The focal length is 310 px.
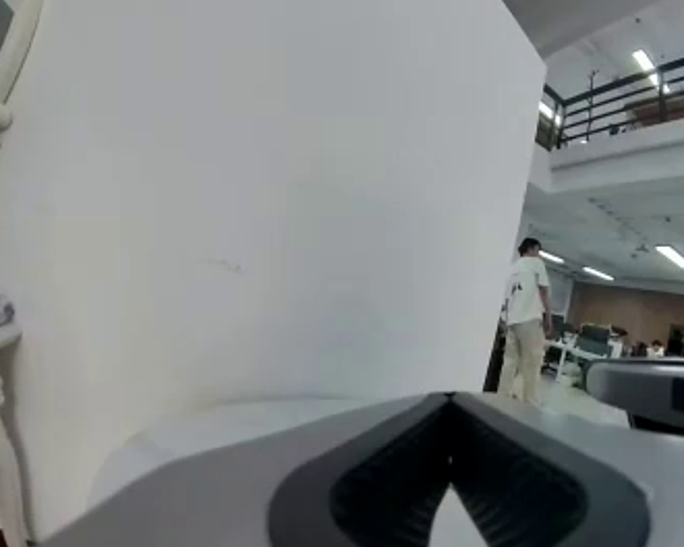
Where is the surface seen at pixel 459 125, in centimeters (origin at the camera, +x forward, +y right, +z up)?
(80.7, 32.0, 43.7)

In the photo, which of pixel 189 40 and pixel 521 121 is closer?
pixel 189 40

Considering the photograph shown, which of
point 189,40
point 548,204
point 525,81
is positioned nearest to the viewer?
point 189,40

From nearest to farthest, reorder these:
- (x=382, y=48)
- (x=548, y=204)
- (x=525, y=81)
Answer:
(x=382, y=48) → (x=525, y=81) → (x=548, y=204)

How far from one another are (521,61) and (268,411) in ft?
4.288

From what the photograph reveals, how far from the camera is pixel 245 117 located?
684mm

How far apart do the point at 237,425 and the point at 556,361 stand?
6121mm

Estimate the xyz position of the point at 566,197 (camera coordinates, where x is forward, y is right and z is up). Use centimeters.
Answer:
(266.5, 233.3, 80.6)

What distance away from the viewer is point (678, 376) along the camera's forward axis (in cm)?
10.4

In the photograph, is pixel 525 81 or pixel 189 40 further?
pixel 525 81

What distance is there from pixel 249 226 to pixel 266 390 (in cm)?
37.1

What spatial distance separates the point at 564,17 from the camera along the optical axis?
2772mm

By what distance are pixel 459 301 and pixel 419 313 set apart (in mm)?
132

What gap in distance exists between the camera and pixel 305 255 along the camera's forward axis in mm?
747

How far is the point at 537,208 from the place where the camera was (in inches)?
131.85

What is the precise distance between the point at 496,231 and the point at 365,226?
0.423m

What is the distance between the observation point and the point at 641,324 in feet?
13.874

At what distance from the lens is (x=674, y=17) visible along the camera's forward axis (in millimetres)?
1989

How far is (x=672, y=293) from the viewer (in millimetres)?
3740

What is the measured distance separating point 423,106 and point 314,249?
48.9 cm

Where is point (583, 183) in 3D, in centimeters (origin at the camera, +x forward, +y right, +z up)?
(226.4, 221.4, 85.5)

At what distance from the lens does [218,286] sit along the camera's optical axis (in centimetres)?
70.8

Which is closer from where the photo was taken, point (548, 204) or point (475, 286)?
point (475, 286)
